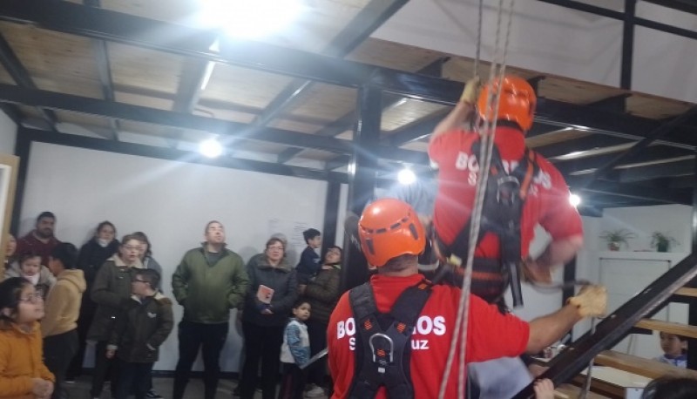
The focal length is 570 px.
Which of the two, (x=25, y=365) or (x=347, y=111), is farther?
(x=347, y=111)

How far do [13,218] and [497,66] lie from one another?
5.74 m

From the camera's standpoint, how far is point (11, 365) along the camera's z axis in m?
3.03

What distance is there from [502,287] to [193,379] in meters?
5.85

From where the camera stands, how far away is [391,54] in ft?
11.3

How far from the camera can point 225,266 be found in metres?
5.75

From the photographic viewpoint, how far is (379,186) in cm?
824

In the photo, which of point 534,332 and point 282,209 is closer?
point 534,332

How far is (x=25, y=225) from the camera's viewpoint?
6.59m

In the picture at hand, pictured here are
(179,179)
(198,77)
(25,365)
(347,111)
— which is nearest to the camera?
(25,365)

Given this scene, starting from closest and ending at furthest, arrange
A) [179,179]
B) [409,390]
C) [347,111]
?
[409,390] → [347,111] → [179,179]

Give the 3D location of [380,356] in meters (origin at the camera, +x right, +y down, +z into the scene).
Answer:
(0.10, 0.48, 1.76)

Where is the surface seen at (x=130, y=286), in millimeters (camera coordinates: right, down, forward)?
(-1996, 793, 5258)

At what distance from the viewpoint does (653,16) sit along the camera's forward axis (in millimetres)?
3621

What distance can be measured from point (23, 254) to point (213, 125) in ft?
7.24

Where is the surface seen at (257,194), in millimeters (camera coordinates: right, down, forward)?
(-1214, -64, 7668)

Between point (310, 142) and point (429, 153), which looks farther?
point (310, 142)

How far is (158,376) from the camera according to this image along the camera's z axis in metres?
6.93

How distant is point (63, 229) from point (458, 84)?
5.36 meters

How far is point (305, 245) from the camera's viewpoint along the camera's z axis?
7855 mm

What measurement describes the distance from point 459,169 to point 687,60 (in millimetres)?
2469

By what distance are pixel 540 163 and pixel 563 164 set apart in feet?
15.4

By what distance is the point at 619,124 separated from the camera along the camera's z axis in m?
3.60
